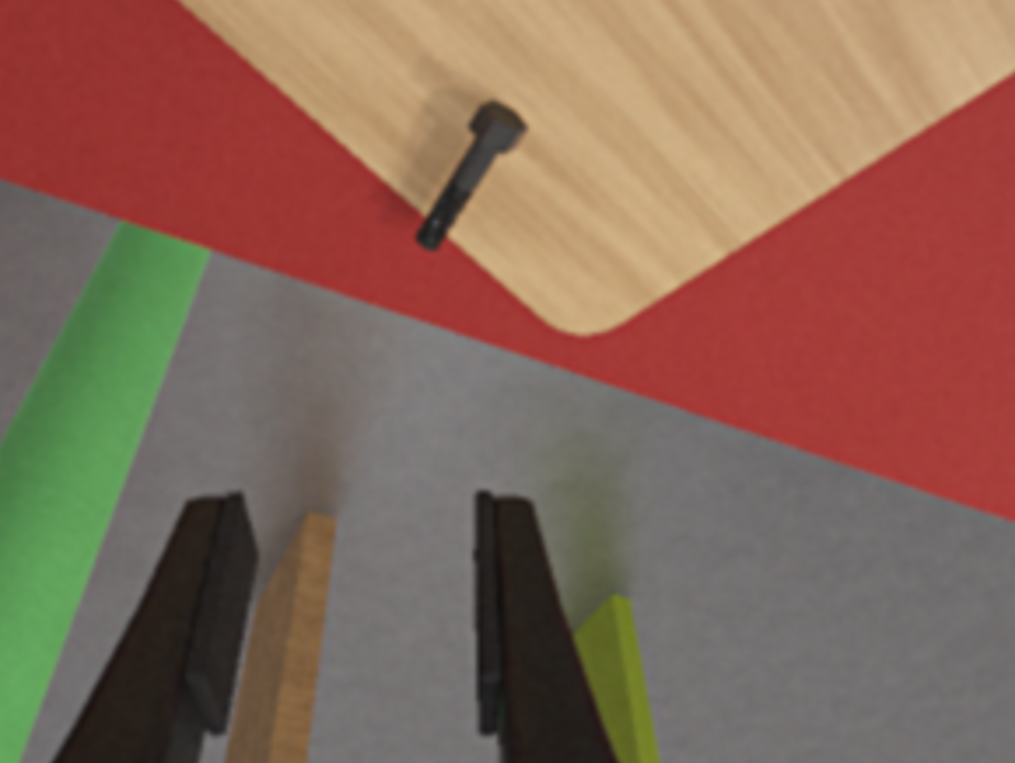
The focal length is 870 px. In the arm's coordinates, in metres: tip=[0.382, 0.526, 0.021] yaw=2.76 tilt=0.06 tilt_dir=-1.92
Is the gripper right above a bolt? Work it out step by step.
Bolt: at (491, 138)
Spot straight below the gripper: (400, 137)
Offset right in the picture ≈ 0.018 m
Offset up in the picture ≈ 0.005 m
Picture right, in the arm's axes = (cos(yaw), sin(yaw)) = (cos(2.76), sin(2.76)) = (-0.928, 0.372)
Picture up, in the arm's axes = (-sin(yaw), cos(yaw)) = (-0.372, -0.928)
Move = offset right × picture right + offset up × picture up = 0.018 × (-0.928, 0.372) + 0.005 × (-0.372, -0.928) = (-0.019, 0.002) m
New position = tip + move = (0.382, 0.526) + (-0.019, 0.002) = (0.363, 0.528) m
Distance to move = √((-0.019)² + 0.002²) = 0.019 m
Lined up (within 0.02 m)? 0.019 < 0.02, so yes
